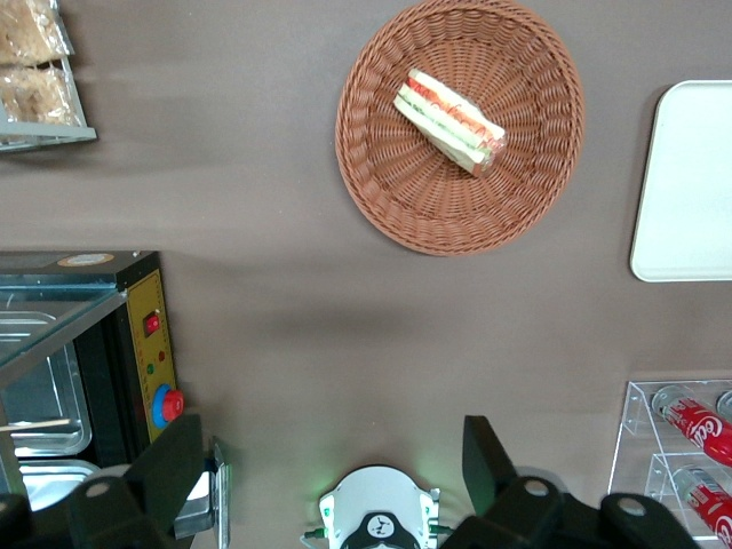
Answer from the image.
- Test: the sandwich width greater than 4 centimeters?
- Yes.
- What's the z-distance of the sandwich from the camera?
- 48.1 centimeters.
